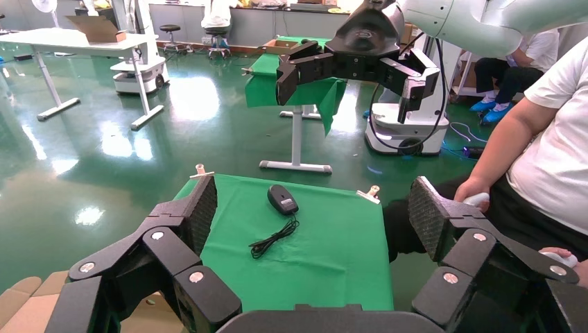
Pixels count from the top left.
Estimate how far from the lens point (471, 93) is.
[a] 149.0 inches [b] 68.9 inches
a
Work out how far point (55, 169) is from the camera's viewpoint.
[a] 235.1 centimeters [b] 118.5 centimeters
a
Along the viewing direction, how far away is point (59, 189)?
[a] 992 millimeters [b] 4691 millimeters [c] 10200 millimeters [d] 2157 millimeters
d
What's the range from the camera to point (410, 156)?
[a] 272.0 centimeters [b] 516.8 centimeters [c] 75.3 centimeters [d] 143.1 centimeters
a
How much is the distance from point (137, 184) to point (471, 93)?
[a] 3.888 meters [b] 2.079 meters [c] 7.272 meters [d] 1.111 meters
a
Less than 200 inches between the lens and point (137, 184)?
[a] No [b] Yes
b
